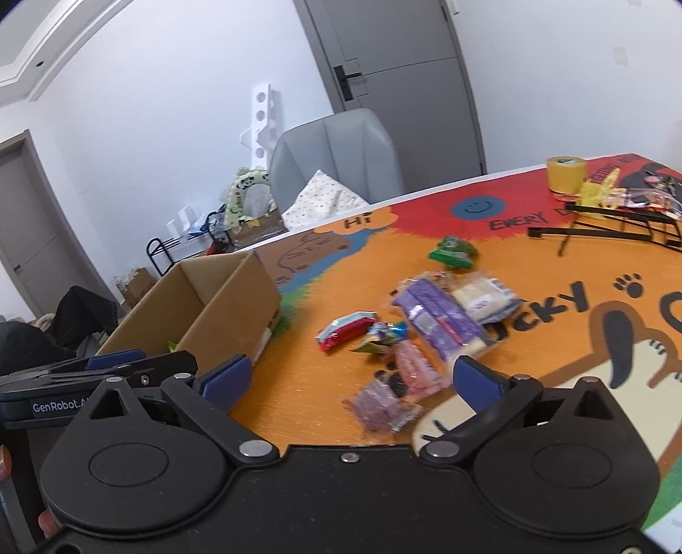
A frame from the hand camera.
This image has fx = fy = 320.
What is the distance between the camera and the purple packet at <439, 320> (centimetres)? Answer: I'd estimate 27.9 cm.
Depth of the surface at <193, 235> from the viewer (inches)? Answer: Approximately 78.0 in.
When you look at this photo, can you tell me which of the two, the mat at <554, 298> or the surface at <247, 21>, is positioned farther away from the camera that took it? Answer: The surface at <247, 21> lies farther out.
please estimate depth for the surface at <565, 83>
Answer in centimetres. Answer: 74.9 cm, roughly.
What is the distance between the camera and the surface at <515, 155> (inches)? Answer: It's about 55.7 in away.
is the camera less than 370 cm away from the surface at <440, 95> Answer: Yes
